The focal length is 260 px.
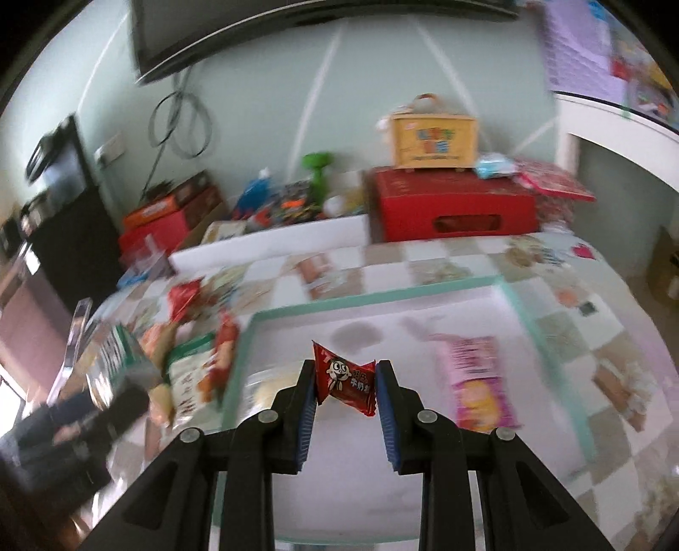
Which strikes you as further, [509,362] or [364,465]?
[509,362]

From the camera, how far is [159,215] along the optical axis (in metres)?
0.533

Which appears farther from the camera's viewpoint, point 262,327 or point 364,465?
point 262,327

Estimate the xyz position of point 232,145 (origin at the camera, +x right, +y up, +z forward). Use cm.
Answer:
(-31.2, 43.3, 59.3)

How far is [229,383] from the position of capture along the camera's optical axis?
220mm

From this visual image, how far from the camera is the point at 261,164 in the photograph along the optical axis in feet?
2.090

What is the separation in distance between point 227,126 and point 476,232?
0.684m

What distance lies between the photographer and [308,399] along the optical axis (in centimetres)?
9.0

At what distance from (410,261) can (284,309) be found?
18.5 cm

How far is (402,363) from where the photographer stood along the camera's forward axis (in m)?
0.243

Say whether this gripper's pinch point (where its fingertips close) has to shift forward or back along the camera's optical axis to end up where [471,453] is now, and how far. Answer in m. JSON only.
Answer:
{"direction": "back", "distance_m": 0.069}

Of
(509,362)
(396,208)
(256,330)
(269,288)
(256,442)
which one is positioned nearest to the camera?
(256,442)

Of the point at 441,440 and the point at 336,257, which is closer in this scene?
the point at 441,440

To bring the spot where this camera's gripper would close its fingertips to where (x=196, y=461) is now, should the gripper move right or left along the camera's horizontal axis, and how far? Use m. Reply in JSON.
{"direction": "left", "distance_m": 0.041}

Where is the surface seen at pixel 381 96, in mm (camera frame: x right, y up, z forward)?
(94, 507, 503)

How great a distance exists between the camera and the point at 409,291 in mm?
281

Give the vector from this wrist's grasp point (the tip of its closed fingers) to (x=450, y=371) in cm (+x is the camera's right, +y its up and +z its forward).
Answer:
(8.4, -2.1, 6.3)

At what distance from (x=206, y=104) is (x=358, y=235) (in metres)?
0.599

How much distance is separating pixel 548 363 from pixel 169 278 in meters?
0.608

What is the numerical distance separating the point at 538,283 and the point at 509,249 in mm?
88

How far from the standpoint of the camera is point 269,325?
300 millimetres

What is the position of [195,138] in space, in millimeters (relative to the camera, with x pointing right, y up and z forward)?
(-431, 465, 561)

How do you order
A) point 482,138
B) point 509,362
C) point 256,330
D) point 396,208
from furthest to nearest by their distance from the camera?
1. point 482,138
2. point 396,208
3. point 256,330
4. point 509,362

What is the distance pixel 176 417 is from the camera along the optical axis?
21.1 cm

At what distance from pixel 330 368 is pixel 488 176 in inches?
23.21

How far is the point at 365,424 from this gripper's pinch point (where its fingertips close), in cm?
10.2

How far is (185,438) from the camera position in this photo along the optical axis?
60 mm
